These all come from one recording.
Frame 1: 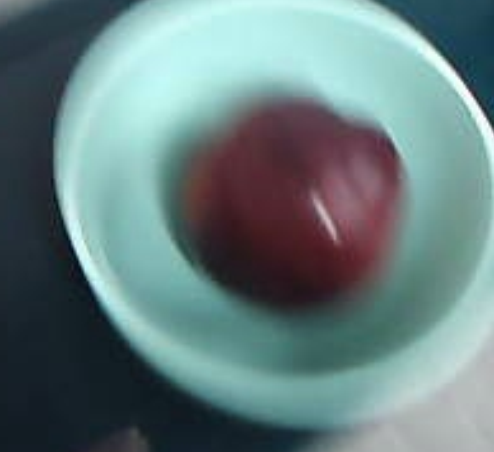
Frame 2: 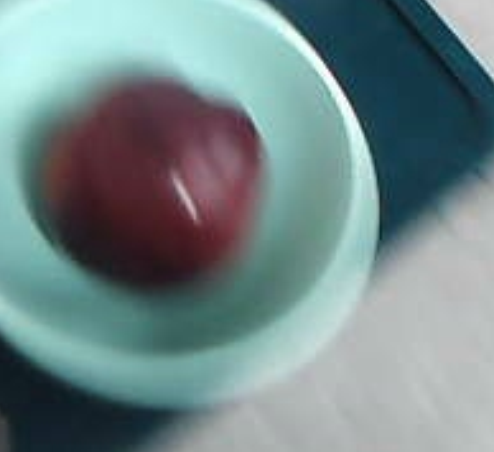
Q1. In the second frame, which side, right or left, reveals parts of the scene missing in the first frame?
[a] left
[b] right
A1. b

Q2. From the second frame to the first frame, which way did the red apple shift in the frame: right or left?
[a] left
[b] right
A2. b

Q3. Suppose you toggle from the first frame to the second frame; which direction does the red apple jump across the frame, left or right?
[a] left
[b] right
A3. a

